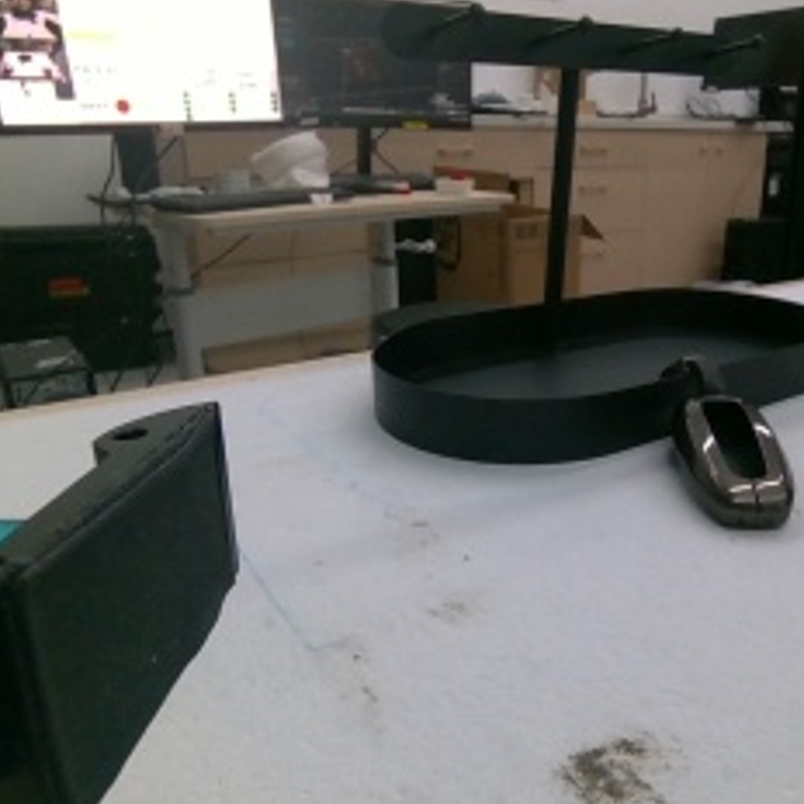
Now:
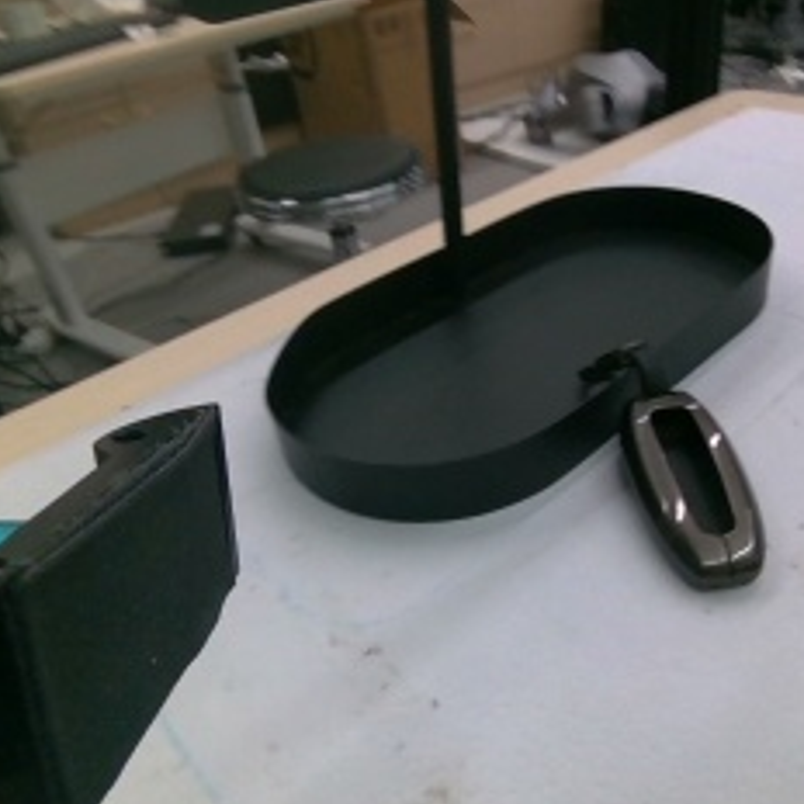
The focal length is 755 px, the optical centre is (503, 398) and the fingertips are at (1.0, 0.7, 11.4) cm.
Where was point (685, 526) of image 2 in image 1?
[719, 471]
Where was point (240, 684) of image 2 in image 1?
[302, 527]
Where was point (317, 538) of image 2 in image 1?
[390, 460]
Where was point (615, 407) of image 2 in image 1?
[672, 403]
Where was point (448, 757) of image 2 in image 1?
[470, 588]
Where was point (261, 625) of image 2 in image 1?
[328, 499]
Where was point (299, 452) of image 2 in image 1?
[392, 387]
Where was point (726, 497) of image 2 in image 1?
[762, 461]
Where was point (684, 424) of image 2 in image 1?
[734, 418]
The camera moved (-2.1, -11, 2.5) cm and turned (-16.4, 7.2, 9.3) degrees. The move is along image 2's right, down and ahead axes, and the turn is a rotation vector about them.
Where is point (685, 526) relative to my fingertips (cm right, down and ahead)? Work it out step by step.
Match in image 1: (719, 471)
Lens distortion: small
Without the rotation = (719, 471) rotated by (16.4, -7.2, -9.3) degrees = (614, 226)
Disparity in y = 226 − 526 = -300 px
Pixels from centre = 226 − 398 = -172 px
Depth = (focal length × move down − pixels from centre × move ahead) / disparity = (755 × (-11) − (-172) × 2.5) / (-300) = (-8305 − (-430)) / (-300) = -7875 / (-300) = 26.2 cm
Right of the camera = (x − centre x) × depth / focal length = (685 − 503) × 26.2 / 755 = 6.3 cm
Down from the camera = (y − centre y) × depth / focal length = (526 − 398) × 26.2 / 755 = 4.4 cm
Offset = (right, down, depth) − fingertips = (6.3, 4.4, 26.2) − (1.0, 0.7, 11.4) = (5.3, 3.7, 14.8) cm
Between the fingers? no
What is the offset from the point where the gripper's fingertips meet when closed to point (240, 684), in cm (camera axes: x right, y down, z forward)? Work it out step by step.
Match in image 1: (302, 527)
Lens distortion: small
Without the rotation = (302, 527) rotated by (16.4, -7.2, -9.3) degrees = (207, 350)
Disparity in y = 350 − 684 = -334 px
Pixels from centre = 350 − 398 = -48 px
Depth = (focal length × move down − pixels from centre × move ahead) / disparity = (755 × (-11) − (-48) × 2.5) / (-334) = (-8305 − (-120)) / (-334) = -8185 / (-334) = 24.5 cm
Right of the camera = (x − centre x) × depth / focal length = (240 − 503) × 24.5 / 755 = -8.5 cm
Down from the camera = (y − centre y) × depth / focal length = (684 − 398) × 24.5 / 755 = 9.3 cm
Offset = (right, down, depth) − fingertips = (-8.5, 9.3, 24.5) − (1.0, 0.7, 11.4) = (-9.5, 8.6, 13.1) cm
Between the fingers? no
